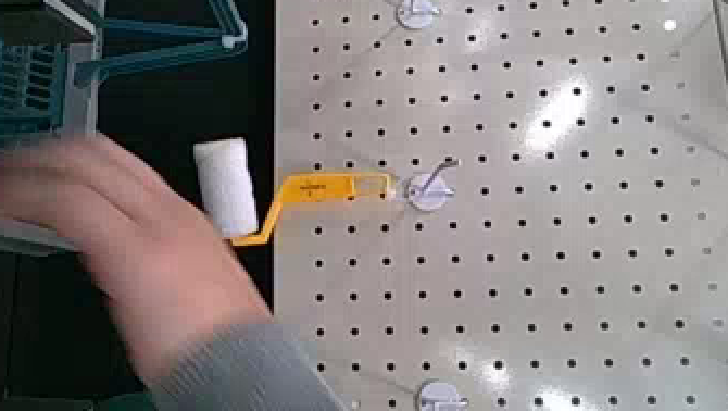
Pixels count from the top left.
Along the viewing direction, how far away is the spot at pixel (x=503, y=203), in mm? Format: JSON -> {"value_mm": 412}
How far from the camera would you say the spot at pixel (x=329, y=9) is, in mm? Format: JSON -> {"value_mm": 456}
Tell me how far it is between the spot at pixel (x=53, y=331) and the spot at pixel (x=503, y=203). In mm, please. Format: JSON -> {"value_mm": 420}
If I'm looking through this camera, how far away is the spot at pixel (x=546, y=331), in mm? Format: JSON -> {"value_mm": 388}
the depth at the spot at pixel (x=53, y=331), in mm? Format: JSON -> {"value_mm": 405}
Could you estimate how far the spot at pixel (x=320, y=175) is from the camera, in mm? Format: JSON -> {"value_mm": 396}
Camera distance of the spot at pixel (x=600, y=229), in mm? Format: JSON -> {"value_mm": 406}
